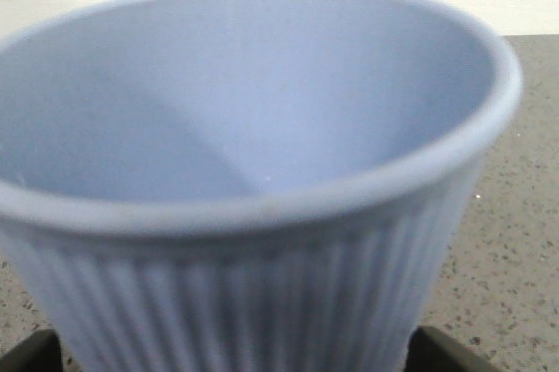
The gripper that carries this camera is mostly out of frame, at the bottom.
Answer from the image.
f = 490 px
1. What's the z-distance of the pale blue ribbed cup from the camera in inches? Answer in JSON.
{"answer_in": 5.1}
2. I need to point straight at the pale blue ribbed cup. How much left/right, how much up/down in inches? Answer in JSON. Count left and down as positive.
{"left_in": 0.2, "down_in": -1.4}
